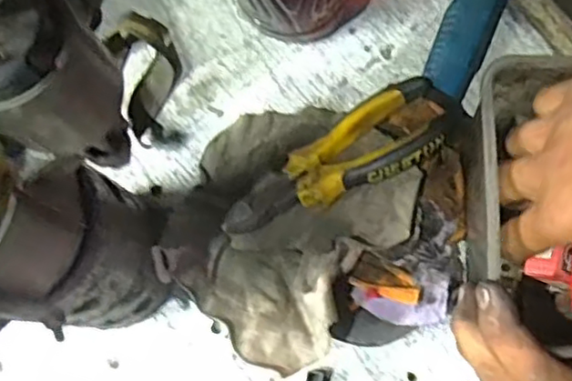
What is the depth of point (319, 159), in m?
0.391
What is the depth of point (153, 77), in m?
0.427
